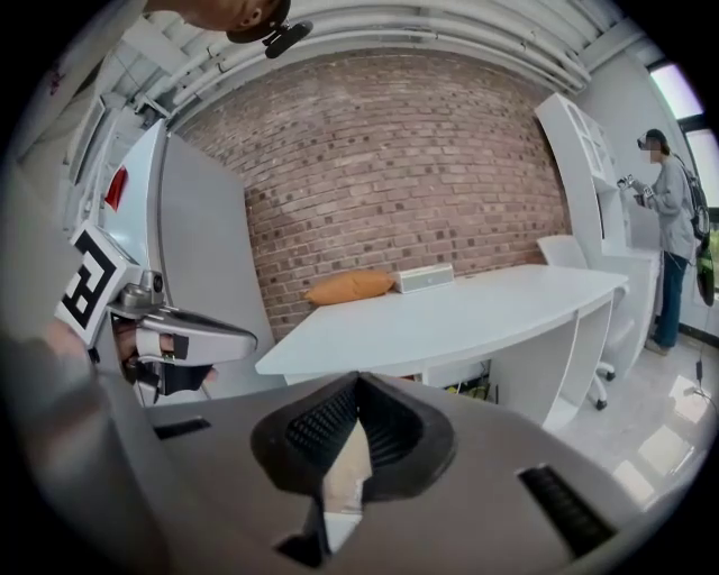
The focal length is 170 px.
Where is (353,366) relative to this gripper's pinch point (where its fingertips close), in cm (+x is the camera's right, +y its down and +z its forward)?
(-0.8, 7.2, 15.7)

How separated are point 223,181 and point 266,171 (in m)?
0.286

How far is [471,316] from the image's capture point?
1.150ft

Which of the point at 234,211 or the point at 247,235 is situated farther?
the point at 247,235

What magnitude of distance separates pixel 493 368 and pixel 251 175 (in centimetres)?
176.4

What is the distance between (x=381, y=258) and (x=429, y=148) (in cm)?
66.9

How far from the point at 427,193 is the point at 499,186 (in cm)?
48.1

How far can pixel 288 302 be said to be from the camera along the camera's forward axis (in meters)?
0.881

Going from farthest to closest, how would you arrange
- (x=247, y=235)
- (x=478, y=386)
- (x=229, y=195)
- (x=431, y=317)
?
(x=478, y=386) → (x=247, y=235) → (x=229, y=195) → (x=431, y=317)

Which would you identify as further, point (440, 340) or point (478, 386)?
point (478, 386)

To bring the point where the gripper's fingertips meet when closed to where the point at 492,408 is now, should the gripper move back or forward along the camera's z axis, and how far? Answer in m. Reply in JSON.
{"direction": "back", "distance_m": 0.053}

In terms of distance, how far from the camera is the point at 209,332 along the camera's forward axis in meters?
0.112

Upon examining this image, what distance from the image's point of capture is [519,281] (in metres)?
0.520

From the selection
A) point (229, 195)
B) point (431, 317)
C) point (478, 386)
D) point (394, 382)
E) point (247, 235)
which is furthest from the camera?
point (478, 386)

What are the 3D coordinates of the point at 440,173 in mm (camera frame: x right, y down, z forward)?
(412, -614, 748)

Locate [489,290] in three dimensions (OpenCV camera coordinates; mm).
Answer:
(429, 1, 501)

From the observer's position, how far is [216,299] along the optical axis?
1.644 feet

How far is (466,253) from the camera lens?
81.4 cm

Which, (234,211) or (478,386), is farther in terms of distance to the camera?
(478,386)

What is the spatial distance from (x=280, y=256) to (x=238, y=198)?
37.4 centimetres

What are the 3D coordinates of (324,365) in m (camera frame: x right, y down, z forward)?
(-0.067, 0.132, 0.280)

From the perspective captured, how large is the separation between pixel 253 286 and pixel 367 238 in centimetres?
61.3

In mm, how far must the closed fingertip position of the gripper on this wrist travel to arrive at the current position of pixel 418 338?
239

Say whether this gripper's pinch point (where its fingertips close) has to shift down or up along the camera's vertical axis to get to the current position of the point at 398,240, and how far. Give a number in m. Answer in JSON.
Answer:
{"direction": "up", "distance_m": 0.295}

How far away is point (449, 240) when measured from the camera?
0.806 metres

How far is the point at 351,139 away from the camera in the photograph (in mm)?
726

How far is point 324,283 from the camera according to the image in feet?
2.318
